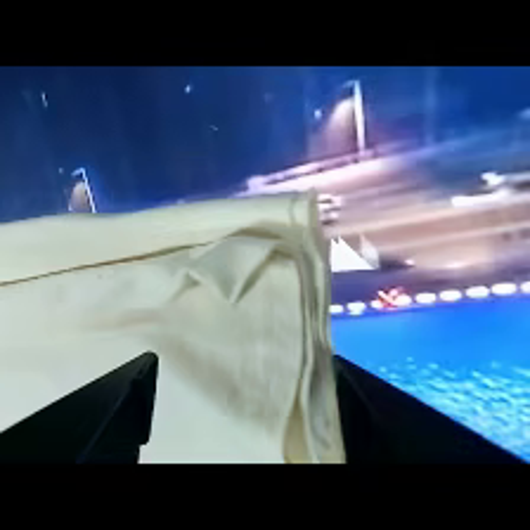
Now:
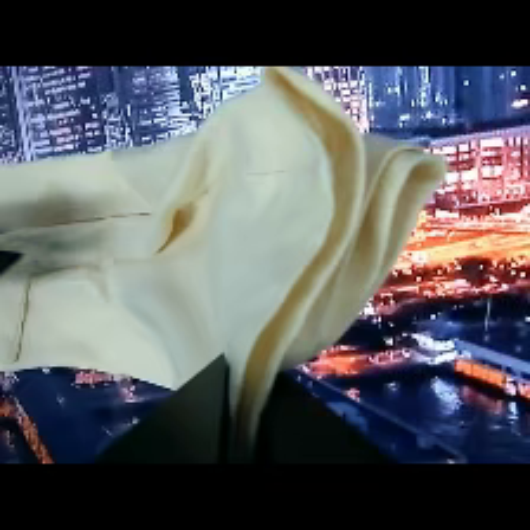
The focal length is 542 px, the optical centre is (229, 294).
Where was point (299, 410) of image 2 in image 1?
on the gripper
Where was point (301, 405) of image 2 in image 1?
on the gripper
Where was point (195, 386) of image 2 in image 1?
on the gripper
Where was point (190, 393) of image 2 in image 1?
on the gripper
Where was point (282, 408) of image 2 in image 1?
on the gripper
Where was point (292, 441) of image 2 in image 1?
on the gripper
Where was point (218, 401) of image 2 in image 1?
on the gripper
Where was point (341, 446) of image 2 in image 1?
on the gripper
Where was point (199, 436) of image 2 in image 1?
on the gripper
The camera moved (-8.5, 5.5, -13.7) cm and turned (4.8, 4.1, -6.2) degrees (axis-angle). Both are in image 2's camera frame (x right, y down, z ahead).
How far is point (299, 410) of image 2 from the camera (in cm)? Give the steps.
Match in image 1: it moves with the camera, so can't triangulate
Depth by eye ~ 12.2 cm
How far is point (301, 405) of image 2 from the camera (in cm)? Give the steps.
Match in image 1: it moves with the camera, so can't triangulate
Depth by eye ~ 12.4 cm
